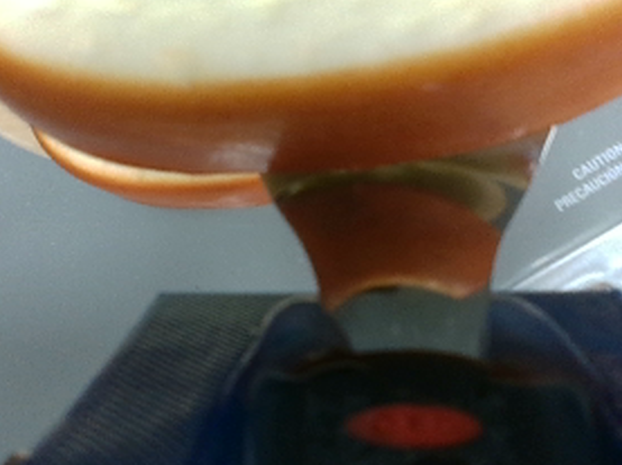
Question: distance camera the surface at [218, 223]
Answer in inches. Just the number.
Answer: 7.2

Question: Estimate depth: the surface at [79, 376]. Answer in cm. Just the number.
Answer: 18.8

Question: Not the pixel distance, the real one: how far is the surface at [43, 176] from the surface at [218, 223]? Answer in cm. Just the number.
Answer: 5.3

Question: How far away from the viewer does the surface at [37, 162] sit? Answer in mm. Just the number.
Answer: 196

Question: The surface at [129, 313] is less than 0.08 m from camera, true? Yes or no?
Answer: no

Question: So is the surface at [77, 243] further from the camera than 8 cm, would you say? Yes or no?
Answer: yes

